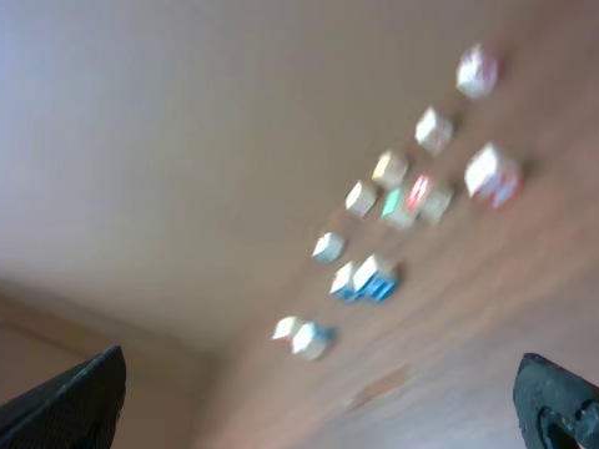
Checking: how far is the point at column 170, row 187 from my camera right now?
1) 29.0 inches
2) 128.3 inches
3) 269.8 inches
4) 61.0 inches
1
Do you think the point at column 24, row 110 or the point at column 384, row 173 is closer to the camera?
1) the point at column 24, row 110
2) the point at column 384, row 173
2
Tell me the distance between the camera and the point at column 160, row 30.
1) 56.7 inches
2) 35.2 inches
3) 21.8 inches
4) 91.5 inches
3
